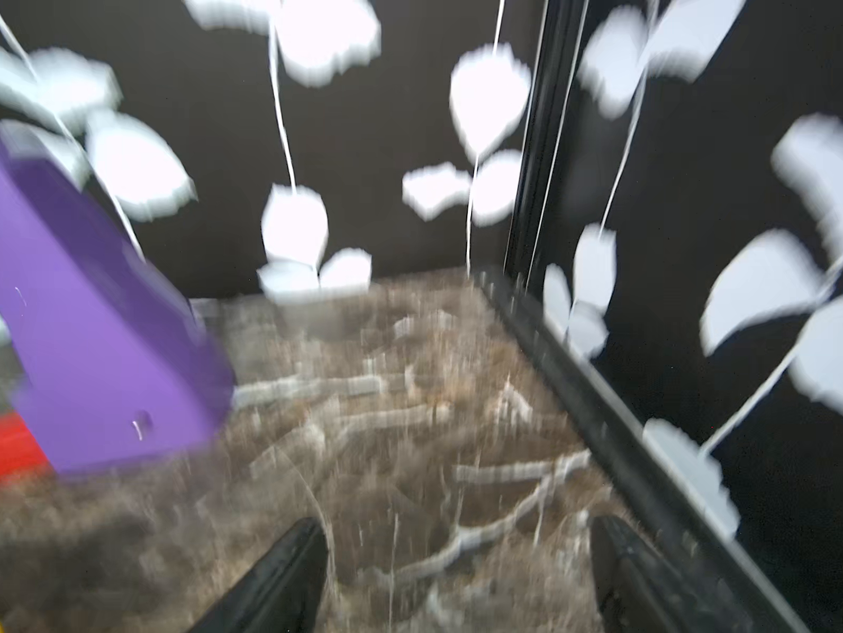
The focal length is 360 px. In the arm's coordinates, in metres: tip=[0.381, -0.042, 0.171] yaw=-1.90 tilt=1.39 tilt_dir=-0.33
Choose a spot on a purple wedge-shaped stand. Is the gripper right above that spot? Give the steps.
Purple wedge-shaped stand: pixel (96, 330)
Going straight down, the gripper lands: below the image
Error right in the image ≈ -0.220 m
Error up in the image ≈ 0.125 m
Image right, in the arm's axes = (cos(yaw), sin(yaw)) = (cos(-1.90), sin(-1.90)) = (-0.323, -0.946)
Image up, in the arm's axes = (-sin(yaw), cos(yaw)) = (0.946, -0.323)
Move = error right · image right + error up · image up = -0.220 · (-0.323, -0.946) + 0.125 · (0.946, -0.323) = (0.189, 0.168) m
Target = tip + move = (0.381, -0.042) + (0.189, 0.168) = (0.570, 0.126) m
Distance to move = √(0.189² + 0.168²) = 0.253 m
Lined up (within 0.02 m)? 0.253 ≥ 0.02, so no
